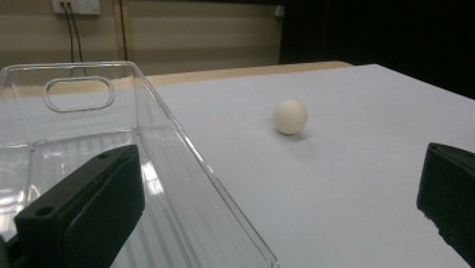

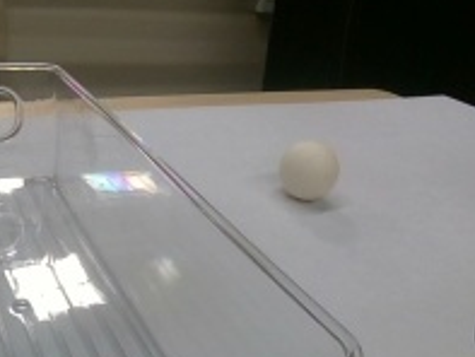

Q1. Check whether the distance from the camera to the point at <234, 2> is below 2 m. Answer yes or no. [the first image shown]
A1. Yes.

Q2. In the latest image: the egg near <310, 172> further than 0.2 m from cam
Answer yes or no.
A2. Yes.

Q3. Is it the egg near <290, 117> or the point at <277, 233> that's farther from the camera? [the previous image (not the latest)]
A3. egg near <290, 117>

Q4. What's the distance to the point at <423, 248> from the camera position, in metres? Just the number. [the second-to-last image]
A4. 0.209

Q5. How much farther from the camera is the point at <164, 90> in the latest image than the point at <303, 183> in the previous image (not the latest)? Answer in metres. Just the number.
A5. 1.505

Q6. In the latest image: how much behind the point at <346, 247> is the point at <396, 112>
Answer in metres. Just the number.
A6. 0.292

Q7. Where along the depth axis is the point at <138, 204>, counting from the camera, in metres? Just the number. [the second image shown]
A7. 0.217

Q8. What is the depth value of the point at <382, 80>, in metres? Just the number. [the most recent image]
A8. 1.440

